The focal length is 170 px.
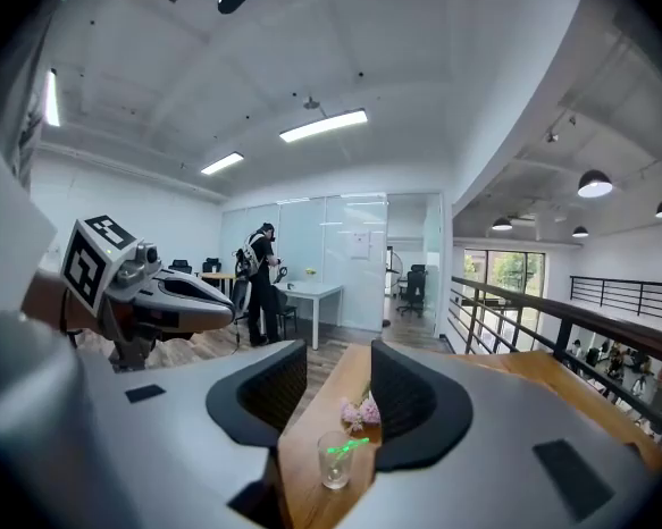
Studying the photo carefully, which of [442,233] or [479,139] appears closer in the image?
[479,139]

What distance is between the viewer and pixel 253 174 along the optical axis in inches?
150.57

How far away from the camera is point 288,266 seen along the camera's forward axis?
3.348m

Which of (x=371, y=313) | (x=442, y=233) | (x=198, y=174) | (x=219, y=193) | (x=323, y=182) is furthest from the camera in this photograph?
(x=219, y=193)

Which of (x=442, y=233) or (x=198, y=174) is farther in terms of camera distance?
(x=198, y=174)

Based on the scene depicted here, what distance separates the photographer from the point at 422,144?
90.93 inches

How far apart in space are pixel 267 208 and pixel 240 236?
1071mm

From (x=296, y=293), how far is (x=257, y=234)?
0.904 metres

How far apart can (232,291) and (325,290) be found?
8.354 ft

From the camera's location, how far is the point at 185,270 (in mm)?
3126

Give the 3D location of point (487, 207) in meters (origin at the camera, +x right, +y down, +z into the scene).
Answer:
(4.531, -1.662, 3.728)

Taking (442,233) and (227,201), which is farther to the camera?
(227,201)

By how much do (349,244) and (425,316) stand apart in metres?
2.127

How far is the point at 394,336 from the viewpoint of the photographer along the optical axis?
8.153ft

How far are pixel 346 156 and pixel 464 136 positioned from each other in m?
1.900

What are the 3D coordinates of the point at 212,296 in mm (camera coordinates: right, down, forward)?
(-162, 45, 209)

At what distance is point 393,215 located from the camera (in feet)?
10.074

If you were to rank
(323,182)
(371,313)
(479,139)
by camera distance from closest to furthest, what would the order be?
(479,139)
(371,313)
(323,182)

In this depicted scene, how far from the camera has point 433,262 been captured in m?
2.717

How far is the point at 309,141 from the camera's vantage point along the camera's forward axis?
2902 mm

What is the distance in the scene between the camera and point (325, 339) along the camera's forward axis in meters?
2.347

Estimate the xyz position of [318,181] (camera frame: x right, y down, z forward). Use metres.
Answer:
(-0.253, -1.616, 3.121)

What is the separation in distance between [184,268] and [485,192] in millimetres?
7906
